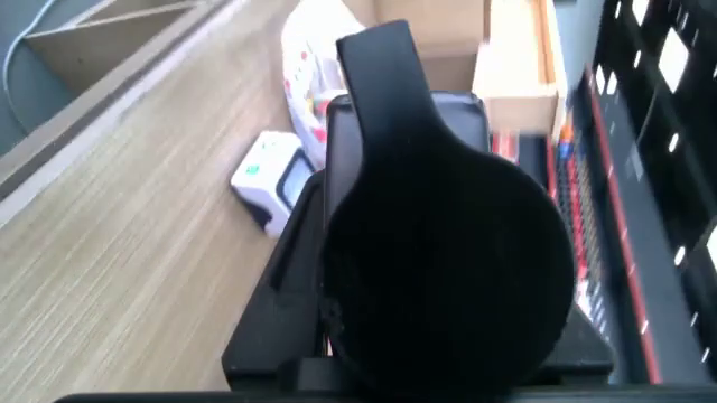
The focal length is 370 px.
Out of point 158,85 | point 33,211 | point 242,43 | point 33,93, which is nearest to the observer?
point 33,211

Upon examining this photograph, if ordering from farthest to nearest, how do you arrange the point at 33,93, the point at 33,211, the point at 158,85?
the point at 33,93 > the point at 158,85 > the point at 33,211

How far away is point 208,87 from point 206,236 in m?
0.165

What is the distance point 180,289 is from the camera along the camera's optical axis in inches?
15.02

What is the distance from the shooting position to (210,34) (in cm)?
39.7

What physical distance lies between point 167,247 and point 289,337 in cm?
33.8

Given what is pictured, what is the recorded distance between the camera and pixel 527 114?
0.964m

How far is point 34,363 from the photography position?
0.264m

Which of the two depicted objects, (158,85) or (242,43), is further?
(242,43)

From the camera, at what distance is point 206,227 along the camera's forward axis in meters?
0.411

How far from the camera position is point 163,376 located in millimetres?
367

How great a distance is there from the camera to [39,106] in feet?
2.737

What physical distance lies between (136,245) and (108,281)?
37 millimetres

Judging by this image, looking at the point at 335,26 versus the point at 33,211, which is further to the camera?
the point at 335,26

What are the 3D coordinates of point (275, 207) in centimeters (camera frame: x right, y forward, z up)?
(-10.2, 45.9, -0.8)

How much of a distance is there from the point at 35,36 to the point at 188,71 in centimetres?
72.1

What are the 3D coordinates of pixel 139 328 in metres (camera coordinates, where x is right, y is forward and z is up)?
(-0.202, 0.340, -0.119)

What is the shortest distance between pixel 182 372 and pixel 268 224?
19.7 cm

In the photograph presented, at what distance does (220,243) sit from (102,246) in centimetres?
13.9

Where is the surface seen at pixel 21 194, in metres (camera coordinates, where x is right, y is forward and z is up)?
(-0.232, 0.253, 0.005)

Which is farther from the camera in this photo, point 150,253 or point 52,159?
point 150,253

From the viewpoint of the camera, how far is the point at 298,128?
561 millimetres

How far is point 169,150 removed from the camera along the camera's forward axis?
359mm
